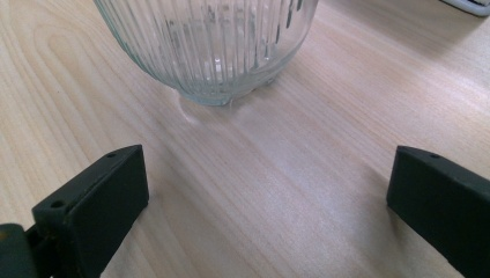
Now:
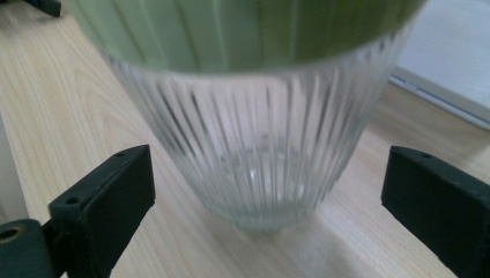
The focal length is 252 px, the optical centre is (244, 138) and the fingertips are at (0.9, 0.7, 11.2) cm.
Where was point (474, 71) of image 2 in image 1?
out of view
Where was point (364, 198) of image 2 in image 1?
[336, 78]
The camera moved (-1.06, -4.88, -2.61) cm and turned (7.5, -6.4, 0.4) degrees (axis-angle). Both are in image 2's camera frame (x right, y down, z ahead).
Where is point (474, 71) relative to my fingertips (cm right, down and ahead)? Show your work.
In image 1: out of view, so can't triangulate
Depth by eye ≈ 17.3 cm
Right of the camera = (x − centre x) × depth ÷ focal length = (474 − 244) × 17.3 ÷ 252 = 15.8 cm
Down from the camera = (y − centre y) × depth ÷ focal length = (71 − 138) × 17.3 ÷ 252 = -4.6 cm
Offset = (right, down, depth) − fingertips = (15.8, -4.6, 17.3) − (0.9, 0.7, 11.2) = (14.9, -5.3, 6.1) cm
Between the fingers? no
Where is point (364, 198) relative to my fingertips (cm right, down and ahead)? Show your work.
In image 1: (336, 78)
Lens distortion: small
Corrected for the turn = (336, 78) rotated by (-7.5, 6.4, -0.4) degrees = (367, 109)
Parallax in y = 109 − 198 = -89 px
Pixels from centre = 109 − 138 = -29 px
Depth = (focal length × move down − pixels from centre × move ahead) ÷ parallax = (252 × (-4.88) − (-29) × (-2.61)) ÷ (-89) = (-1229.76 − 75.69) ÷ (-89) = -1305.45 ÷ (-89) = 14.7 cm
Right of the camera = (x − centre x) × depth ÷ focal length = (364 − 244) × 14.7 ÷ 252 = 7.0 cm
Down from the camera = (y − centre y) × depth ÷ focal length = (198 − 138) × 14.7 ÷ 252 = 3.5 cm
Offset = (right, down, depth) − fingertips = (7.0, 3.5, 14.7) − (0.9, 0.7, 11.2) = (6.1, 2.8, 3.5) cm
Between the fingers? no
